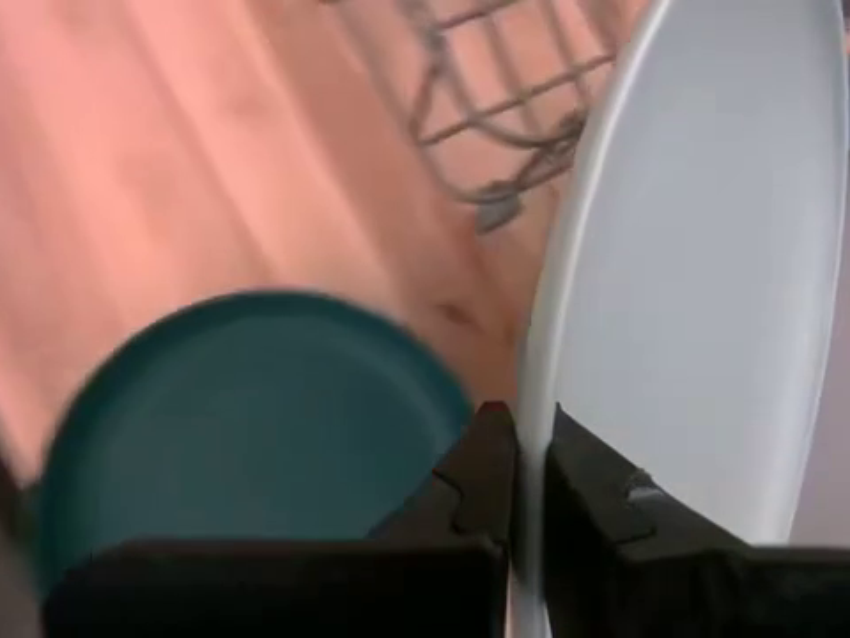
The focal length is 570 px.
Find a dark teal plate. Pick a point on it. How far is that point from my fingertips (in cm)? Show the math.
Where the fingertips would meet: pixel (519, 417), depth ≈ 10.9 cm
Dark teal plate: pixel (270, 417), depth ≈ 28.4 cm
Ahead = object depth − fingertip depth = 28.4 − 10.9 = 17.5 cm
Right of the fingertips ≈ -10.7 cm
Down from the fingertips ≈ 3.0 cm
Distance = √(ahead² + right² + down²) = √(17.5² + (-10.7)² + 3.0²) = 20.7 cm
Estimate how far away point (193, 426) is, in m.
0.278
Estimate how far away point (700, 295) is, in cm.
14.9
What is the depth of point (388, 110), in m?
0.310
